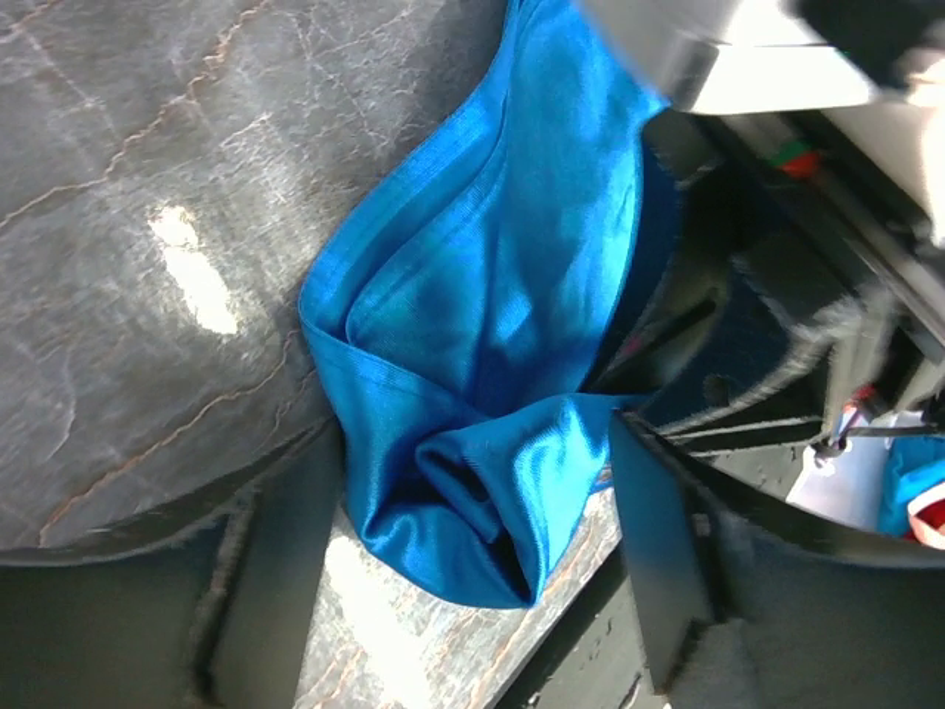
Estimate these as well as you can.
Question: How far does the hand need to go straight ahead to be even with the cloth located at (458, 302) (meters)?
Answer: About 0.037m

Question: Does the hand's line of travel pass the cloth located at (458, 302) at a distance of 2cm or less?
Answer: Yes

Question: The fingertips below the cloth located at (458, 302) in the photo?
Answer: Yes

